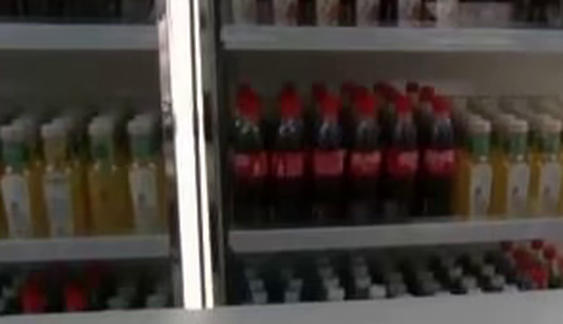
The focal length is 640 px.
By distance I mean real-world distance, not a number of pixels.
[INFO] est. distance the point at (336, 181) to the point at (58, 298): 56 centimetres.
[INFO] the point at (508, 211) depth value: 118 centimetres.
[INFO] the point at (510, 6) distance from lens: 118 centimetres.
